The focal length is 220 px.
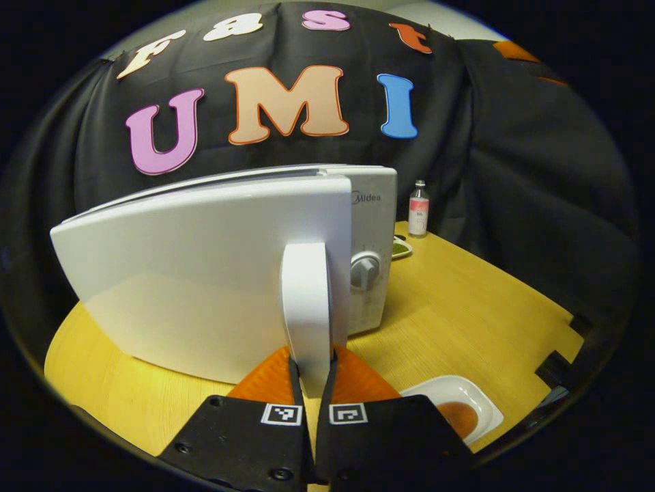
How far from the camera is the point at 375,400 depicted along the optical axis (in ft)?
0.232

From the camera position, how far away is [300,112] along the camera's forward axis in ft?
1.607

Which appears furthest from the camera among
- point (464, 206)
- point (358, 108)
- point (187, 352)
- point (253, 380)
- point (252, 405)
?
point (464, 206)

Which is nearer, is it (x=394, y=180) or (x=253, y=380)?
(x=253, y=380)

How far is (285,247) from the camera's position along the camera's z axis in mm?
106

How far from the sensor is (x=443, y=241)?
57.0 cm

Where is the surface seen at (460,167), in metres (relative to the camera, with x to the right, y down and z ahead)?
(0.535, -0.357, 0.698)

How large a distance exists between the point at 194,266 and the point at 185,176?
55.5cm

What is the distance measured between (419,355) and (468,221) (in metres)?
0.789

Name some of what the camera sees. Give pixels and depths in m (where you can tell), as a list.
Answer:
- table (460,308): 0.314 m
- white dish (460,410)
- microwave oven (373,253): 0.213 m
- white door handle (304,308): 0.089 m

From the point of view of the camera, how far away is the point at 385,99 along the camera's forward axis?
523 mm

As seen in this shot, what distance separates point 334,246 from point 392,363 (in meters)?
0.222

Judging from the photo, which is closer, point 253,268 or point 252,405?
point 252,405

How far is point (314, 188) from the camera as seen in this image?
9.6 cm

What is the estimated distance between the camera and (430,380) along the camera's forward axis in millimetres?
188

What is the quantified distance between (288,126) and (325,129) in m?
0.100

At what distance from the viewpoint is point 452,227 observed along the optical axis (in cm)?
81.1

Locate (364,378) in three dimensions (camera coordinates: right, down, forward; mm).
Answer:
(20, 76, 91)
